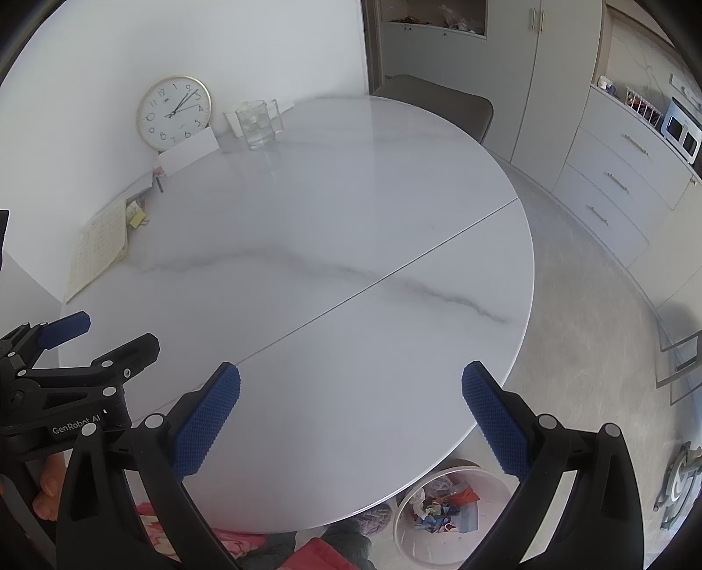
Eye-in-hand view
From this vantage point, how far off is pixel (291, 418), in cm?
About 29.1 cm.
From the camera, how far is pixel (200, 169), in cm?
About 61.8 cm.
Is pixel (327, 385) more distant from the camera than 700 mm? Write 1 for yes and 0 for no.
0
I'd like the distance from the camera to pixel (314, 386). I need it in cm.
31.0 cm.
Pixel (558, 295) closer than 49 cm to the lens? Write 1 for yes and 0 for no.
0
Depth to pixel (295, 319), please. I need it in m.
0.357 m or so.
